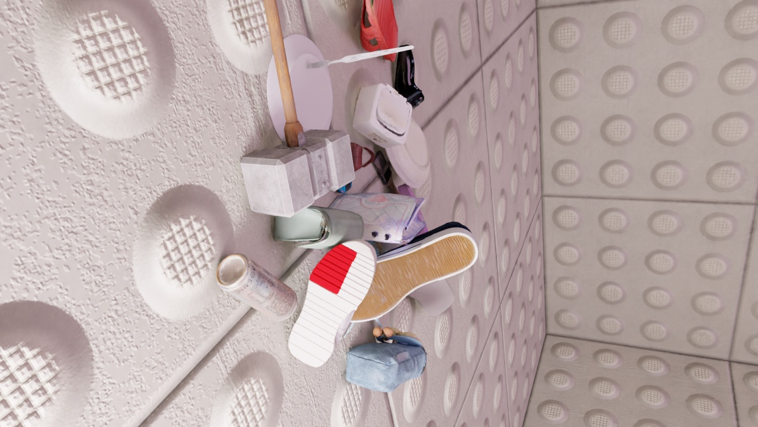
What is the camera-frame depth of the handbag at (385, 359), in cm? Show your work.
Opposite edges: (346, 359), (426, 359)
Actual size across the view ≈ 16.5 cm
Size in pixels = 426 - 346 = 80 px
Focal length ≈ 540 px
Distance = focal length · actual size / size in pixels = 540 · 16.5 / 80 = 111.4 cm
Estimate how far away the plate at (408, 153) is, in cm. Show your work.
Opposite edges: (410, 123), (427, 179)
Actual size across the view ≈ 12.8 cm
Size in pixels = √((427 - 410)² + (179 - 123)²) = 59 px
Distance = focal length · actual size / size in pixels = 540 · 12.8 / 59 = 117.2 cm
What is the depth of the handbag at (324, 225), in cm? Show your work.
Opposite edges: (273, 227), (364, 227)
Actual size across the view ≈ 14.2 cm
Size in pixels = 364 - 273 = 91 px
Distance = focal length · actual size / size in pixels = 540 · 14.2 / 91 = 84.3 cm
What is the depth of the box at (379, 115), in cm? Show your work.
Opposite edges: (382, 83), (382, 147)
Actual size across the view ≈ 12.4 cm
Size in pixels = 147 - 83 = 64 px
Distance = focal length · actual size / size in pixels = 540 · 12.4 / 64 = 104.6 cm
